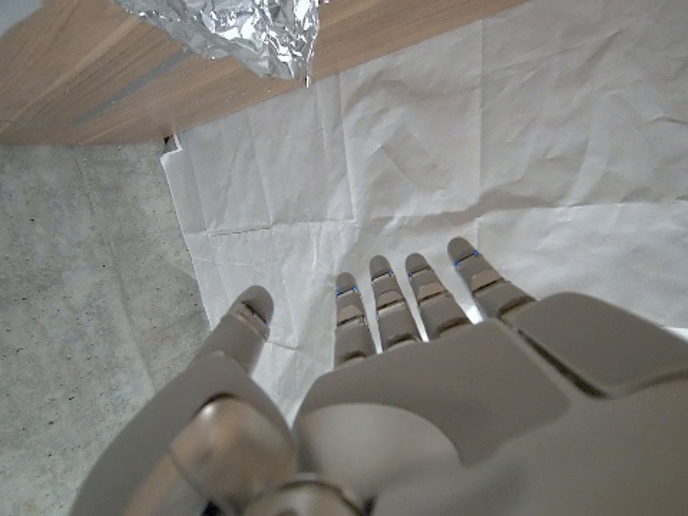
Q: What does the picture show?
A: A grey robotic hand reaches over a creased white sheet, with crumpled foil on a wooden surface nearby and a grey concrete-like surface to the left.
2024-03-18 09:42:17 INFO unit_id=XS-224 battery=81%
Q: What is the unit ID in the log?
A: The unit ID is XS-224.
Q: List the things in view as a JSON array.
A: ["robotic hand", "crumpled foil", "creased white sheet", "wooden surface", "grey concrete-like surface"]
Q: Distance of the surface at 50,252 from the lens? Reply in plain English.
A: 739 mm.
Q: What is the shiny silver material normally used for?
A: Wrapping or covering food
